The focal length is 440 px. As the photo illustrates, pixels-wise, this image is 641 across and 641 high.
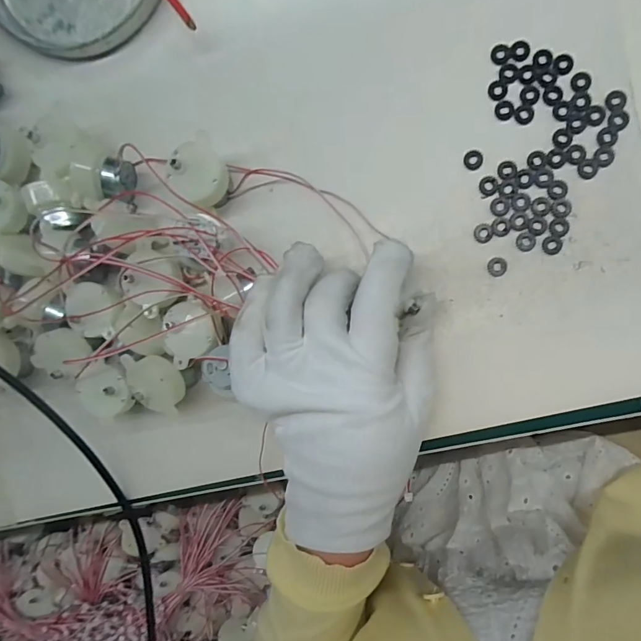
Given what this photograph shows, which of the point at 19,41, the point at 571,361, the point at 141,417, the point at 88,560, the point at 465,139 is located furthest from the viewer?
the point at 88,560

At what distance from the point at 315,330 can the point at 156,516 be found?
0.295 metres

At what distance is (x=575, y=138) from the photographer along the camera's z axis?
0.237 meters

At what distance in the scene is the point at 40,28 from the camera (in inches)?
12.81

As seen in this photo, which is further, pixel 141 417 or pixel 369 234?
pixel 141 417

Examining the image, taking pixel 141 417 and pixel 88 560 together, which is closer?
pixel 141 417

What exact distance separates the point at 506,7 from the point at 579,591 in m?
0.315

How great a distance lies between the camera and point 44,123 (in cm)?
30.2

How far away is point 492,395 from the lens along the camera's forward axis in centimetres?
23.8

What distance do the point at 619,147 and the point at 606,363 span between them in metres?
0.117

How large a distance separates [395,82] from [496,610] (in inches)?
11.88

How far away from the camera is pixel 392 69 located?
269 millimetres

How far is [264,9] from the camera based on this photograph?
0.938 ft

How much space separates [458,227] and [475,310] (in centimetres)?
4.9

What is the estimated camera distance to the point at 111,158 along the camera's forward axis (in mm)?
286

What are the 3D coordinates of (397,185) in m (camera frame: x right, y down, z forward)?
(0.047, -0.076, 0.263)

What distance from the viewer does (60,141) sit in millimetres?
292

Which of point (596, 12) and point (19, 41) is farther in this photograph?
point (19, 41)

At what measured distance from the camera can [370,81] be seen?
0.889ft

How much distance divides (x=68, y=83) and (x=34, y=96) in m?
0.026

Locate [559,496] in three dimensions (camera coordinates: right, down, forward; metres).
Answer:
(0.177, 0.130, 0.287)

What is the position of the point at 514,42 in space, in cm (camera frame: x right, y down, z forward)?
(10.9, -15.0, 25.0)

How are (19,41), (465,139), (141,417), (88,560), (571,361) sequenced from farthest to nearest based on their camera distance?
(88,560), (19,41), (141,417), (465,139), (571,361)
